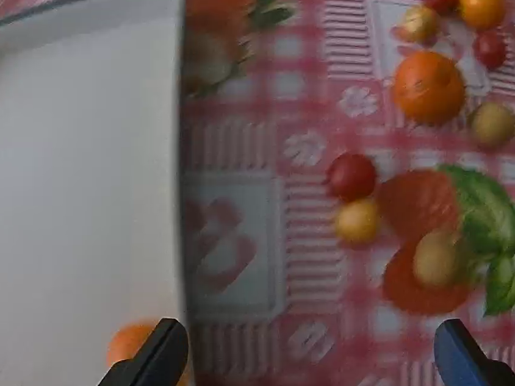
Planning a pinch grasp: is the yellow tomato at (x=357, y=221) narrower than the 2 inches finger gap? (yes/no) yes
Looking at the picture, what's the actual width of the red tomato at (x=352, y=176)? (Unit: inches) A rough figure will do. about 1 inch
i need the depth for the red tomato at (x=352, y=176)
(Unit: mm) about 174 millimetres
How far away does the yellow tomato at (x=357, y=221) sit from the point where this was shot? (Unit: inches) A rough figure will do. about 7 inches
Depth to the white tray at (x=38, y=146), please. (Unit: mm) about 175 millimetres
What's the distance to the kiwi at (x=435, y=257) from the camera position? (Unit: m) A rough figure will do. about 0.17 metres
